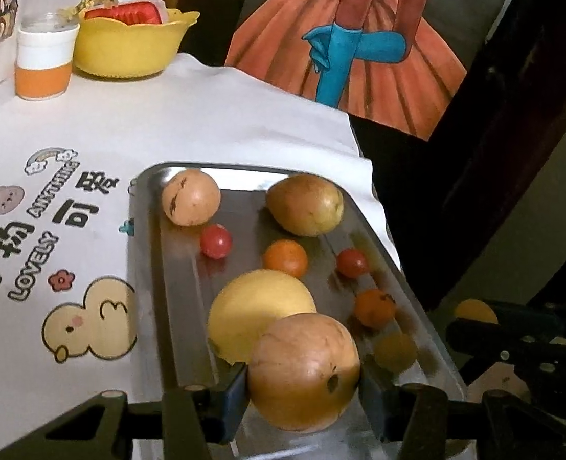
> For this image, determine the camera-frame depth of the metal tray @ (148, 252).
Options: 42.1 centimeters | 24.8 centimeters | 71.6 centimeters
24.8 centimeters
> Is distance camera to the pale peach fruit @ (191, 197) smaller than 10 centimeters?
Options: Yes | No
No
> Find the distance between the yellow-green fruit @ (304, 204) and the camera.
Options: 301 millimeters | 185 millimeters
301 millimeters
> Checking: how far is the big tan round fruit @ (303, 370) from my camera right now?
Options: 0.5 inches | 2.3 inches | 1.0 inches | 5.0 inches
5.0 inches
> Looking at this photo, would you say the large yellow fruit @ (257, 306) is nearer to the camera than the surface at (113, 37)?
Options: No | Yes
Yes
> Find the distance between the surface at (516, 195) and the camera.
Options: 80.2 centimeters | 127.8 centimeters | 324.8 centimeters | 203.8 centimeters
80.2 centimeters
